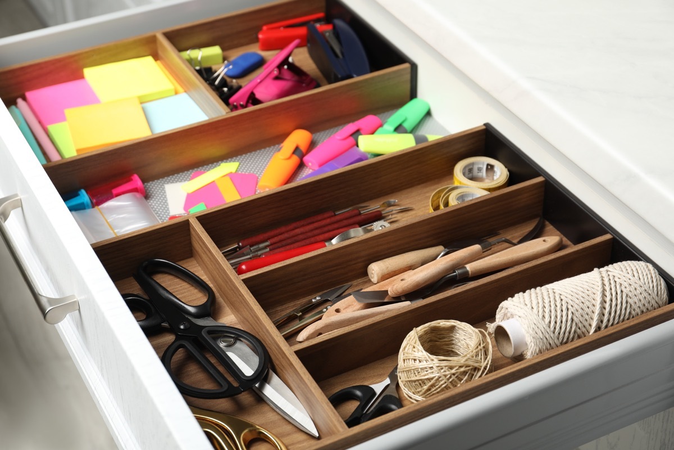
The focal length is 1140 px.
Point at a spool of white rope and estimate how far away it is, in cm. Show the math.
Pixel: (575, 307)
Endpoints: (495, 335), (661, 278)
Size in the image = √((661 − 495)² + (335 − 278)²) = 176 px
Real size ≈ 13.9 cm
Depth = focal length × real size ÷ size in the image = 1140 × 13.9 ÷ 176 = 90.0 cm
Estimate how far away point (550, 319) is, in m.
0.882
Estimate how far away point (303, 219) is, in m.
1.046
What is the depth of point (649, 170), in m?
0.889
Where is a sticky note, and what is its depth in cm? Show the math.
Pixel: (129, 80)
Endpoints: (84, 77), (171, 82)
Size in the image = √((171 − 84)² + (82 − 77)²) = 87 px
Real size ≈ 9.4 cm
Depth = focal length × real size ÷ size in the image = 1140 × 9.4 ÷ 87 = 123.2 cm
